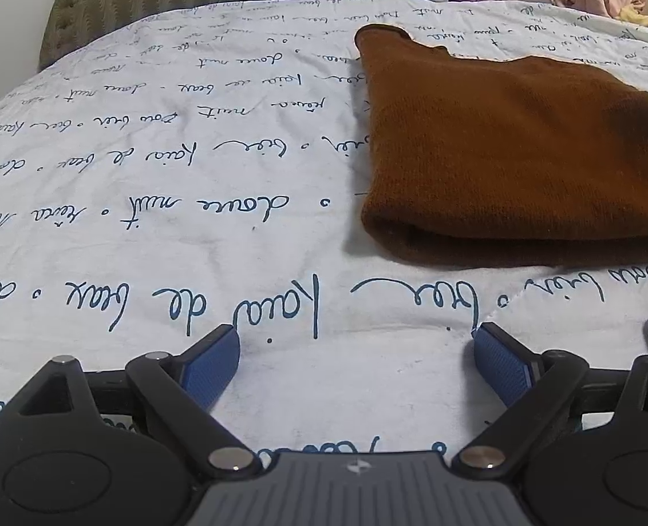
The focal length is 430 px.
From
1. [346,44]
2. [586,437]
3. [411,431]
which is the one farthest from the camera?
[346,44]

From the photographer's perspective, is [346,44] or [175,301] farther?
[346,44]

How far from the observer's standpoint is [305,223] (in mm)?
203

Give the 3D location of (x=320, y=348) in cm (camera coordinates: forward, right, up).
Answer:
(15.2, -0.1, -3.1)

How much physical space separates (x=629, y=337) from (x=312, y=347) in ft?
0.416

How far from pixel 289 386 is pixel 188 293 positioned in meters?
0.063

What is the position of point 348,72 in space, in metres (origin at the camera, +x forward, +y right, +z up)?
(0.369, 0.021, 0.176)

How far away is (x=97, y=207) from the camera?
0.745 feet

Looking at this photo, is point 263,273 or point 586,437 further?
point 263,273

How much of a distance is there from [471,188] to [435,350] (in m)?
0.068

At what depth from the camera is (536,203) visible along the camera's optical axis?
0.162 metres

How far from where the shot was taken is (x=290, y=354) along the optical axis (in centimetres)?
15.1

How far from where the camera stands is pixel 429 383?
0.456 feet

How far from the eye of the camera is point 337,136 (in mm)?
272

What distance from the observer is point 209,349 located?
0.124m

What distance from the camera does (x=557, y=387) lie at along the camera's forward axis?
0.079m

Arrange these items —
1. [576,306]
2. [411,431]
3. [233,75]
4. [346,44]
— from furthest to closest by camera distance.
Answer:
[346,44], [233,75], [576,306], [411,431]

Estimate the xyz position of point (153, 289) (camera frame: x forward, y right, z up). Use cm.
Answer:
(17.6, -7.4, -1.2)

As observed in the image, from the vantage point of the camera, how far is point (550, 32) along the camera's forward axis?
1.679 feet

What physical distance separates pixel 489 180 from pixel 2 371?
22.3 centimetres

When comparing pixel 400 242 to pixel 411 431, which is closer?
pixel 411 431

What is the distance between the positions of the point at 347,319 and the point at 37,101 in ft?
1.379

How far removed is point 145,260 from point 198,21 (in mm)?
538
